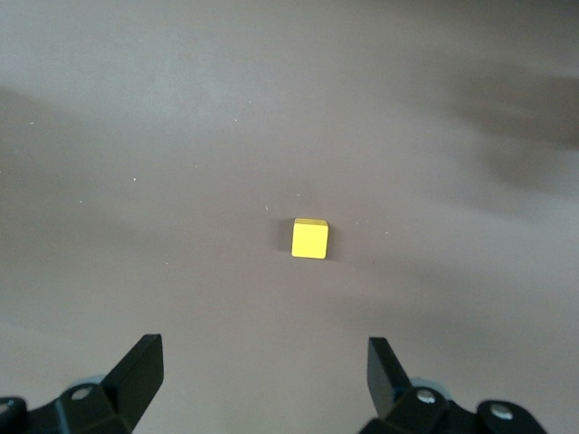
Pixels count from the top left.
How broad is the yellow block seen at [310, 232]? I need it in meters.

0.049 meters wide.

